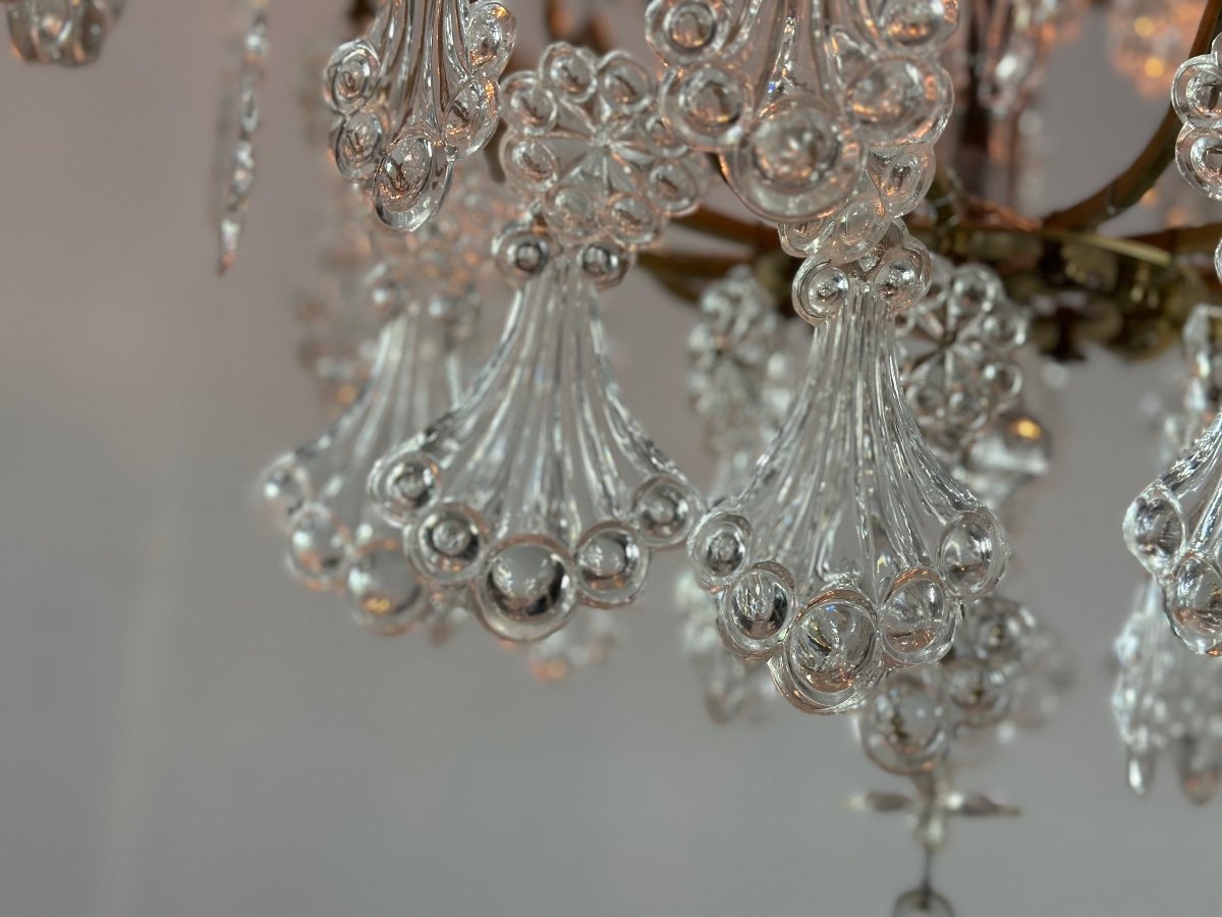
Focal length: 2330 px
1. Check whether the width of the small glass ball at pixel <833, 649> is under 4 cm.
Yes.
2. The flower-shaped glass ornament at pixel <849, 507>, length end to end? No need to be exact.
9 cm.
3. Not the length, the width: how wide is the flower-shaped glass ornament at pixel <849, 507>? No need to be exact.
5 cm.
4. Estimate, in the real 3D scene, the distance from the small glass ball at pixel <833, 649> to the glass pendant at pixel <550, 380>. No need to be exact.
12 cm.
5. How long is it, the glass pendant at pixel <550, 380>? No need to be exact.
12 cm.
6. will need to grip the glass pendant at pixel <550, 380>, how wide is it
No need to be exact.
5 cm.
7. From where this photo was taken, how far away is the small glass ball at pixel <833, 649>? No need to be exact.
41 cm.
